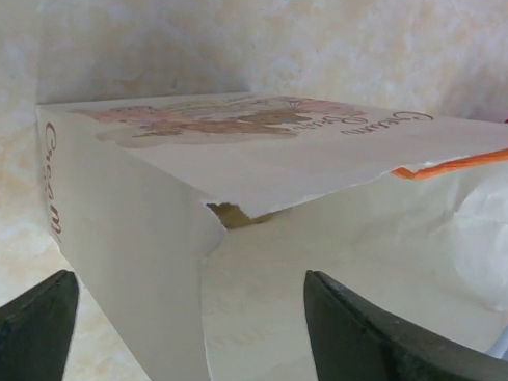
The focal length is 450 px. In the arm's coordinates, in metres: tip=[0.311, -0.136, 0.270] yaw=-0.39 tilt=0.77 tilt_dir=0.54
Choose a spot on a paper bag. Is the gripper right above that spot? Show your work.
Paper bag: pixel (433, 243)
Going straight down, the gripper lands at: (30, 168)
Gap right in the image ≈ 0.244 m
Gap up in the image ≈ -0.048 m
Image right, in the arm's axes = (cos(yaw), sin(yaw)) = (cos(-0.39), sin(-0.39)) = (0.925, -0.380)
Image up, in the arm's axes = (-sin(yaw), cos(yaw)) = (0.380, 0.925)
Move = gap right × image right + gap up × image up = 0.244 × (0.925, -0.380) + (-0.048) × (0.380, 0.925) = (0.207, -0.137) m
New position = tip + move = (0.311, -0.136) + (0.207, -0.137) = (0.518, -0.273) m
Distance to move = √(0.207² + (-0.137)²) = 0.248 m
Lined up (within 0.02 m)? 0.248 ≥ 0.02, so no
